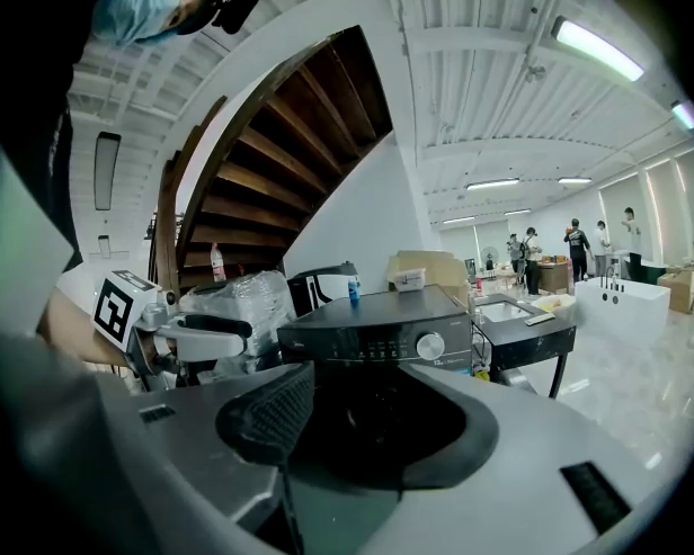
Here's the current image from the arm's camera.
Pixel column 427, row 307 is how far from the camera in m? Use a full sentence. The depth of pixel column 427, row 307 is 0.454m.
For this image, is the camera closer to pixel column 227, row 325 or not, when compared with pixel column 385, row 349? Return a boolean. true
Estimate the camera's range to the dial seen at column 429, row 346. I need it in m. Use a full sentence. In camera coordinates, the dial seen at column 429, row 346 has a depth of 0.350m.
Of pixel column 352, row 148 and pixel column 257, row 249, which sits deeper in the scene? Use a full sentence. Of the pair pixel column 352, row 148 and pixel column 257, row 249, the one farther out is pixel column 257, row 249.
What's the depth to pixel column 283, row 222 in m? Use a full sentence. From where the picture was taken, pixel column 283, row 222 is about 1.771m away.
